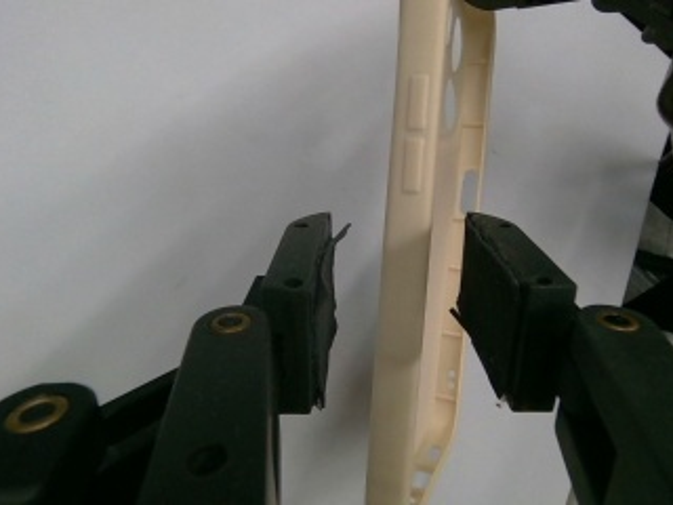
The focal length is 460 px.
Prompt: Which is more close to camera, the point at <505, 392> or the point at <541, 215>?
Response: the point at <505, 392>

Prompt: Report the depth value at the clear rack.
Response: not in the image

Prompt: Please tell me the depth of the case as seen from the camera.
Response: 93 mm

